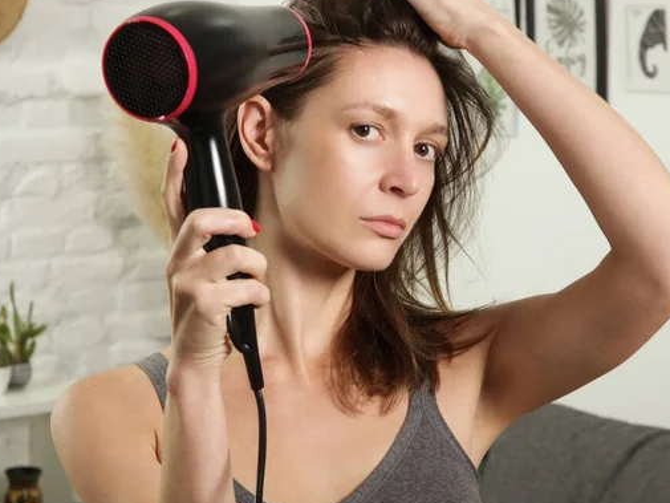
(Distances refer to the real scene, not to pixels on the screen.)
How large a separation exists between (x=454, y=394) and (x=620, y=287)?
0.30m

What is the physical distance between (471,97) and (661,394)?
1808 mm

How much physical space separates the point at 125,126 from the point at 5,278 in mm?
494

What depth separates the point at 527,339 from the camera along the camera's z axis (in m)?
1.43

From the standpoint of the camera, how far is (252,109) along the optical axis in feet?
4.70

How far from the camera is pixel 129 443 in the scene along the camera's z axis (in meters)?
1.36

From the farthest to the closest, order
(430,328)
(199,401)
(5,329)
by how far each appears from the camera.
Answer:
(5,329) → (430,328) → (199,401)

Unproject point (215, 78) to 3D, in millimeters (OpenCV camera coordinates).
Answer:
(-98, -142, 1008)

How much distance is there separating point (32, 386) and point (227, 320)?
86.7 inches

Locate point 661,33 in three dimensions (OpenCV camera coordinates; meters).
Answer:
(0.82, -0.55, 3.09)

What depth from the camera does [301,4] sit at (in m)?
1.46

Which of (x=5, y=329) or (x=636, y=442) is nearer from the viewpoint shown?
(x=636, y=442)

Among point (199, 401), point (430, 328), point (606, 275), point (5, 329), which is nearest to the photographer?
point (199, 401)

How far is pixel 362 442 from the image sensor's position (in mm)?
1444

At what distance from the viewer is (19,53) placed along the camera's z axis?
10.2 feet

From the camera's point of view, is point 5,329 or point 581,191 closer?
point 581,191

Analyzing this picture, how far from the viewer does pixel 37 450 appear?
3.19m

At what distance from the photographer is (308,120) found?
53.8 inches

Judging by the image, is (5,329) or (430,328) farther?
(5,329)

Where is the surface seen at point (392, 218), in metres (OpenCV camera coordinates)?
(0.06, -0.04, 1.31)

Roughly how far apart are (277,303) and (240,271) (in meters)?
0.47

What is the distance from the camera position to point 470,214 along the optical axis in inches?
67.6

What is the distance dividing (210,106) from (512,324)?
57cm
